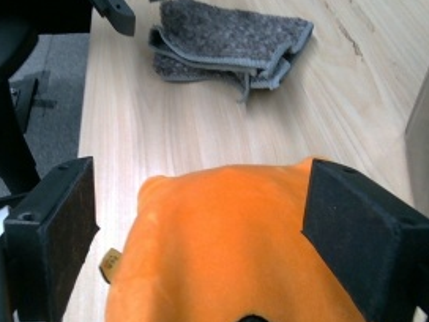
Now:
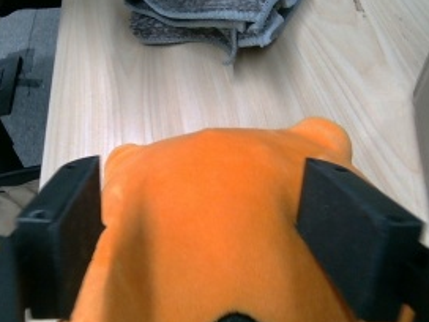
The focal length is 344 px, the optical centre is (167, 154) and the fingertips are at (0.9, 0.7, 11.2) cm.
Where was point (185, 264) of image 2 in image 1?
[213, 278]
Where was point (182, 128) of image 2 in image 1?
[200, 158]
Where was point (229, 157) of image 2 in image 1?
[247, 191]
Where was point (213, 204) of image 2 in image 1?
[234, 230]
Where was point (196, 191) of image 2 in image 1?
[220, 220]
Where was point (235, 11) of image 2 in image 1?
[248, 59]
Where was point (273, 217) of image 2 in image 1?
[282, 241]
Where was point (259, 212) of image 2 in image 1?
[270, 237]
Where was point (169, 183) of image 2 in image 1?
[197, 213]
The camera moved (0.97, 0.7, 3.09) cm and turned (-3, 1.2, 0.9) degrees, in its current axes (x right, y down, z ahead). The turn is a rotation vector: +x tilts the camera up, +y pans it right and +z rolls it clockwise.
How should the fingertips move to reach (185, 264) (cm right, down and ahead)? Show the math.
Match in image 1: (213, 278)
Lens distortion: small
Without the rotation = (213, 278) rotated by (3, -1.2, -0.9) degrees = (207, 257)
Parallax in x = 207 - 185 = 22 px
Pixels from centre = 207 - 167 = 40 px
Depth = (focal length · move right - pixels from centre · move ahead) / parallax = (344 · 0.97 - 40 · 3.09) / 22 = (333.68 - 123.6) / 22 = 210.08 / 22 = 9.5 cm
Right of the camera = (x - centre x) · depth / focal length = (185 - 167) · 9.5 / 344 = 0.5 cm
Down from the camera = (y - centre y) · depth / focal length = (264 - 154) · 9.5 / 344 = 3.0 cm
From the fingertips = (right, down, depth) - fingertips = (0.5, 3.0, 9.5) - (0.9, 0.7, 11.2) = (-0.4, 2.3, -1.7) cm
Between the fingers? maybe
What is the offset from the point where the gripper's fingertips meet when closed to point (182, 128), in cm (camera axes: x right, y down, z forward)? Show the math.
Match in image 1: (200, 158)
Lens distortion: small, but the parallax is too slight for a reliable depth
Estimated depth ≈ 24.5 cm
Right of the camera = (x - centre x) · depth / focal length = (182 - 167) · 24.5 / 344 = 1.1 cm
Down from the camera = (y - centre y) · depth / focal length = (128 - 154) · 24.5 / 344 = -1.9 cm
From the fingertips = (right, down, depth) - fingertips = (1.1, -1.9, 24.5) - (0.9, 0.7, 11.2) = (0.2, -2.6, 13.3) cm
Between the fingers? no
